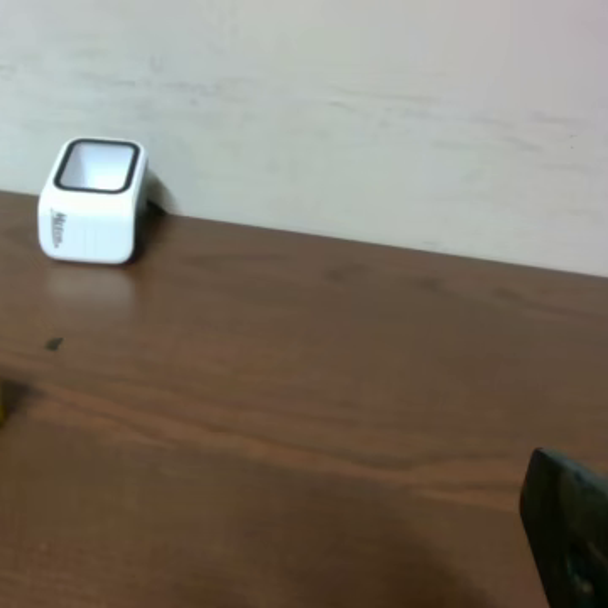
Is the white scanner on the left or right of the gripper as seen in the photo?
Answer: Left.
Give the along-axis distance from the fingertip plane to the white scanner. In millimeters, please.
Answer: 404mm.
